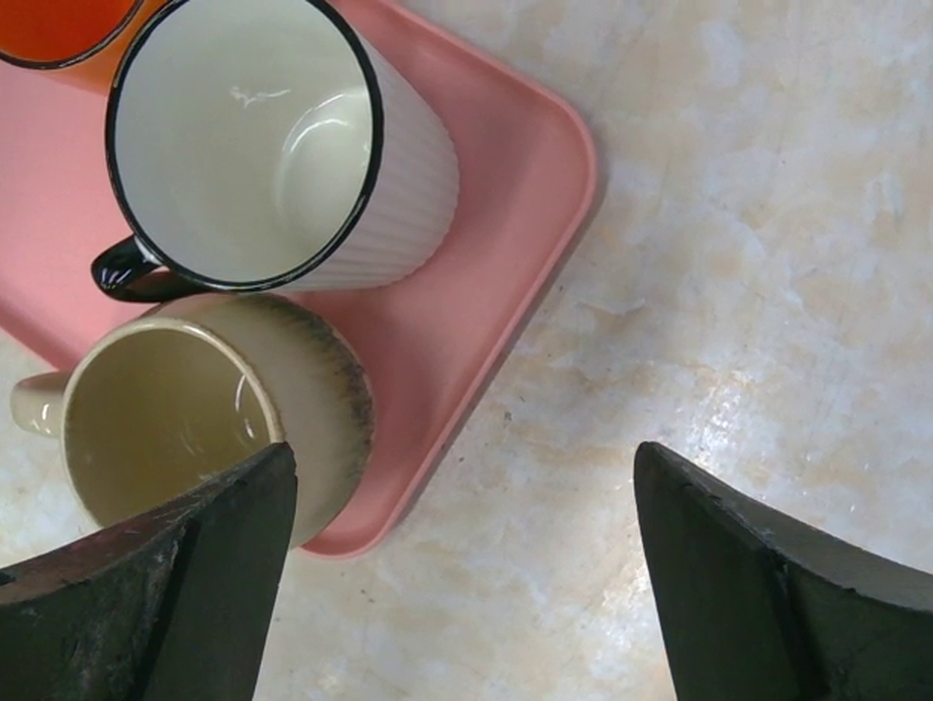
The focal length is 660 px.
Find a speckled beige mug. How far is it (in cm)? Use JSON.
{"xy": [275, 376], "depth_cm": 20.5}
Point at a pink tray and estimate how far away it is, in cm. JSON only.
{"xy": [3, 218], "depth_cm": 32.1}
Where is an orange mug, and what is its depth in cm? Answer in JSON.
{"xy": [56, 37], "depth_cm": 22.0}
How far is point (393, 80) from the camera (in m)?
0.20
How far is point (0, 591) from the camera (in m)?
0.07
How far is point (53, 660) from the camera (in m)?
0.06
